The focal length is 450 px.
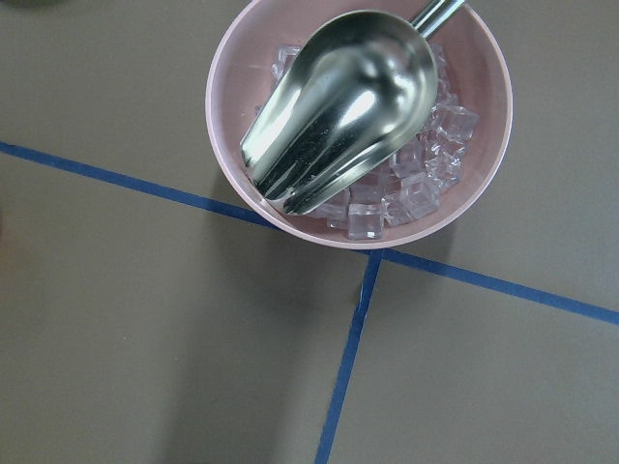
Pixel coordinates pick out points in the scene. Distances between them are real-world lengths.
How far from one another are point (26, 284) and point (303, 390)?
0.245m

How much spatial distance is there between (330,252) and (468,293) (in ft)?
0.384

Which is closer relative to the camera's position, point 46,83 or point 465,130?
point 465,130

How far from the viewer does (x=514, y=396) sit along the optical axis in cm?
35.0

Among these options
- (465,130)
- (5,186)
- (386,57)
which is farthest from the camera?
(5,186)

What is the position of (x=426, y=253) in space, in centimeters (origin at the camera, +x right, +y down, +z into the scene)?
(9.5, 1.9, 37.0)

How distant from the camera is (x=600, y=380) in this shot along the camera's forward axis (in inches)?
13.83

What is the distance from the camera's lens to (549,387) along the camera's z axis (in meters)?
0.351

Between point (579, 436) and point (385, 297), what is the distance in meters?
0.182

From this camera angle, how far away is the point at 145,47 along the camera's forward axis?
1.325 ft

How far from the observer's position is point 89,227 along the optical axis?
37.9cm

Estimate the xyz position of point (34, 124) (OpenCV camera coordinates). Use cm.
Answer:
(-24.5, -9.4, 39.5)

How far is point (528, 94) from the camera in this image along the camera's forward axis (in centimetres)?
38.9

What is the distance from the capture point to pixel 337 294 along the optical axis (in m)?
0.366

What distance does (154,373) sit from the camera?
1.177ft

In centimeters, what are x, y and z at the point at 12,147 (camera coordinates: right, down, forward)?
(-26.3, -7.3, 39.2)

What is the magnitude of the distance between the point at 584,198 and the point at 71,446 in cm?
46.3

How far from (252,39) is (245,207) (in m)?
0.132

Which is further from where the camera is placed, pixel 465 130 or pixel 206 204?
pixel 206 204

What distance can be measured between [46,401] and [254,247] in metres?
0.206

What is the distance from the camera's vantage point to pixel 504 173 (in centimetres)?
37.9

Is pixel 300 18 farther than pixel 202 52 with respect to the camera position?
No

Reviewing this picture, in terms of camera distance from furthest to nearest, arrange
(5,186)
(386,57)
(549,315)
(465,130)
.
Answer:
(5,186)
(549,315)
(465,130)
(386,57)
